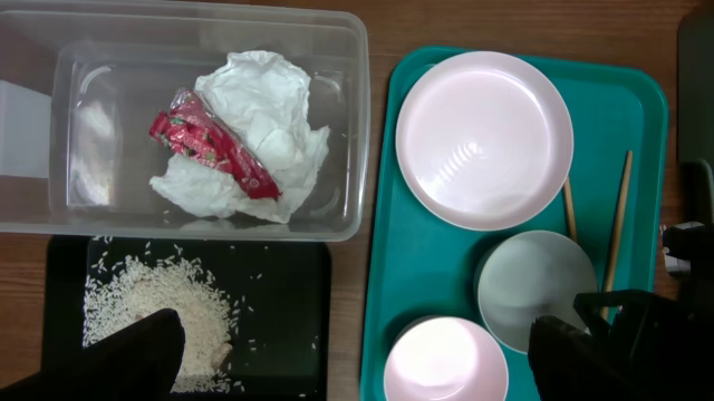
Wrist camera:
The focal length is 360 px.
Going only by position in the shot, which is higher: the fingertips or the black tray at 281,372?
The fingertips are higher in the shot.
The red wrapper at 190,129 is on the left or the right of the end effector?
Left, judging by the image.
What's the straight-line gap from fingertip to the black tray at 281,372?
0.333 m from the fingertips.
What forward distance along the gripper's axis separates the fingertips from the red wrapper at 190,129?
That'd be 0.271 m.
